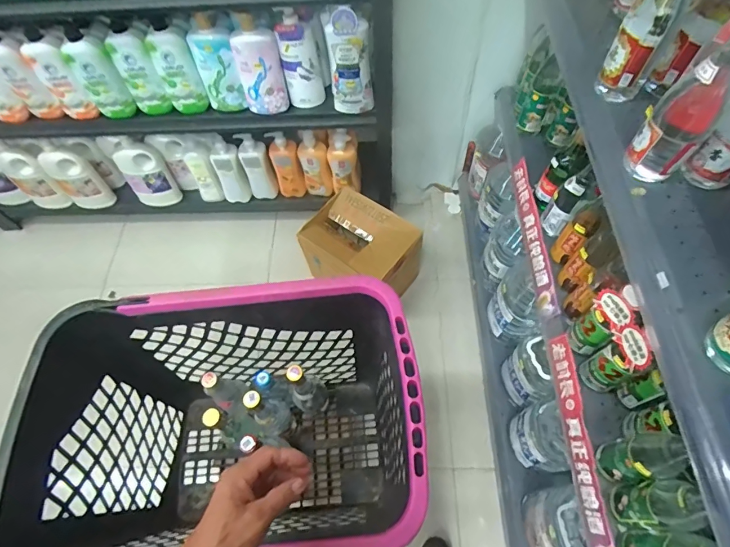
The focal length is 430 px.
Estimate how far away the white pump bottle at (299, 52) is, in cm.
112.4
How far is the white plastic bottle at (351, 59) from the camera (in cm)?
108.0
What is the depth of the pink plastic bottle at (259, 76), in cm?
112.1
